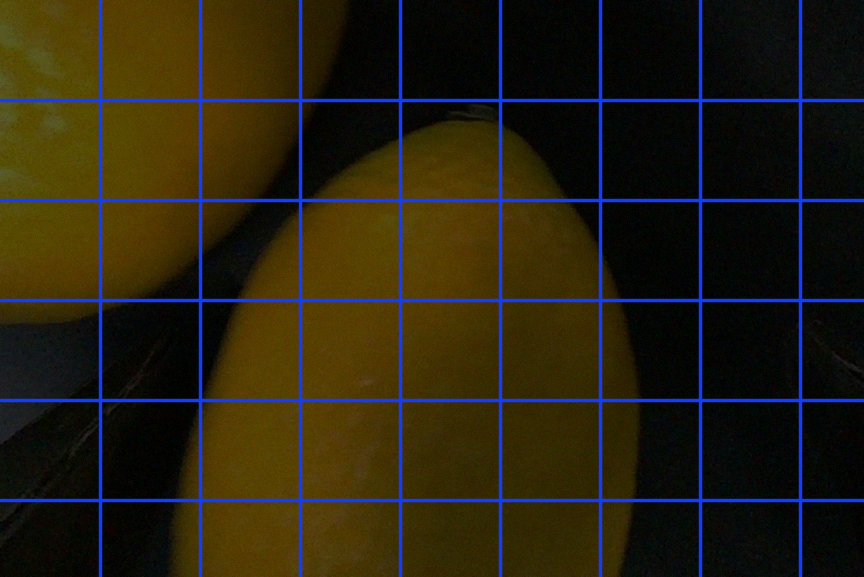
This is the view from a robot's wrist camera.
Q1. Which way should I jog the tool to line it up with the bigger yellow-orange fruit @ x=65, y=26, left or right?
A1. Left

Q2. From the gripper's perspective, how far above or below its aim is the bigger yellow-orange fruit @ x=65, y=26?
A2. Up: 2.0 inches

